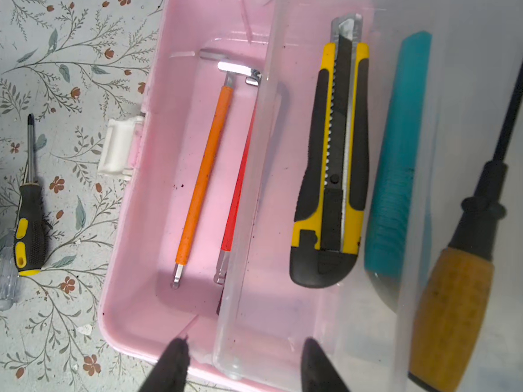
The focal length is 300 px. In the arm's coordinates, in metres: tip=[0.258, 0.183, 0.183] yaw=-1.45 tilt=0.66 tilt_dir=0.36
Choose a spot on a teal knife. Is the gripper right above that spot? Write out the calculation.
Teal knife: at (396, 165)
Going straight down, the gripper lands at: (277, 283)
Gap right in the image ~ 0.075 m
Gap up in the image ~ 0.072 m
Image right, in the arm's axes = (cos(yaw), sin(yaw)) = (cos(-1.45), sin(-1.45)) = (0.121, -0.993)
Image up, in the arm's axes = (-sin(yaw), cos(yaw)) = (0.993, 0.121)
Move = gap right * image right + gap up * image up = 0.075 * (0.121, -0.993) + 0.072 * (0.993, 0.121) = (0.081, -0.066) m
Goal = tip + move = (0.258, 0.183) + (0.081, -0.066) = (0.339, 0.117) m
Length of the move = sqrt(0.081**2 + (-0.066)**2) = 0.104 m
Lined up (within 0.02 m)? 0.104 >= 0.02, so no
